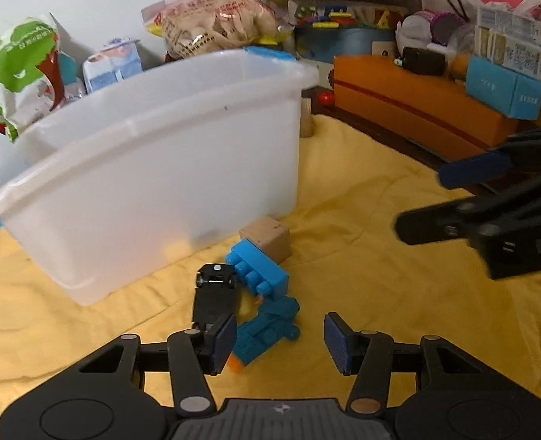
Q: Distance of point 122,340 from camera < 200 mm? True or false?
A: true
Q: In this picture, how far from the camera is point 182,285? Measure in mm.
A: 232 mm
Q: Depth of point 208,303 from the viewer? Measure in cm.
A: 20.0 cm
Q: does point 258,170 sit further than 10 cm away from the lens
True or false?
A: true
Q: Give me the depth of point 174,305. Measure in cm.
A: 21.5 cm
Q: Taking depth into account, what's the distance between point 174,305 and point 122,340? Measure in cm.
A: 13.6 cm
